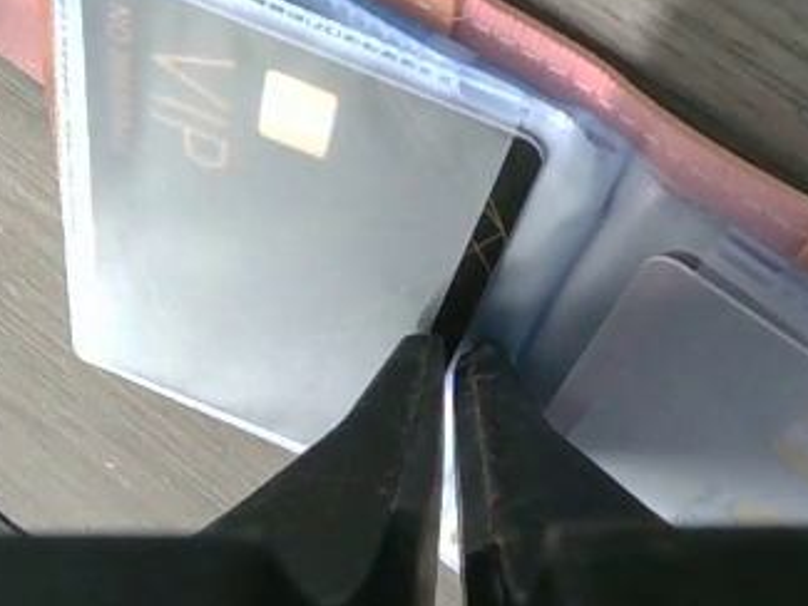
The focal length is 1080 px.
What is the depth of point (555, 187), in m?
0.12
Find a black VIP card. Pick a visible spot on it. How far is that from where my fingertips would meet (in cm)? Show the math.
Where the fingertips would meet: at (445, 360), depth ≈ 14.9 cm
Black VIP card: at (292, 180), depth ≈ 12.9 cm
Forward = object depth - fingertip depth = 12.9 - 14.9 = -2.0 cm
Right of the fingertips ≈ -1.8 cm
Down from the fingertips ≈ -2.4 cm
Total distance = √(forward² + right² + down²) = √((-2.0)² + (-1.8)² + (-2.4)²) = 3.6 cm
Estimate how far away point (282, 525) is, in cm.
8.2
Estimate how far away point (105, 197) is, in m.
0.14
